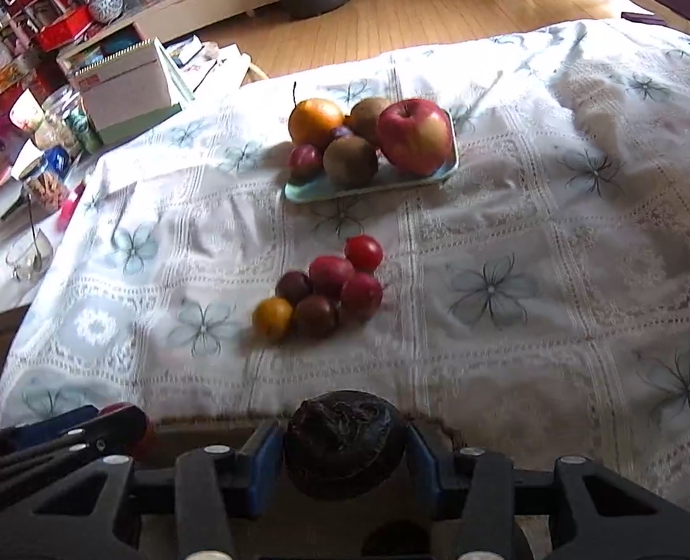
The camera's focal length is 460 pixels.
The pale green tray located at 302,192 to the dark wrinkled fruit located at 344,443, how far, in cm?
roughly 41.6 centimetres
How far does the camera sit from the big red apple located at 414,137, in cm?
roughly 41.9 centimetres
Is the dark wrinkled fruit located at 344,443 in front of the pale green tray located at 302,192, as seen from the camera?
yes
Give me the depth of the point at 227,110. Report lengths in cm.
roughly 69.0 centimetres
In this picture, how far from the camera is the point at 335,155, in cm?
roughly 46.8 centimetres
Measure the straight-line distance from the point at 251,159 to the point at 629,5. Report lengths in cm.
roughly 221.7 centimetres
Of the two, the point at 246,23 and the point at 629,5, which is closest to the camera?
the point at 629,5
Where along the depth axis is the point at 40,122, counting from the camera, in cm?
roughly 117.9 centimetres
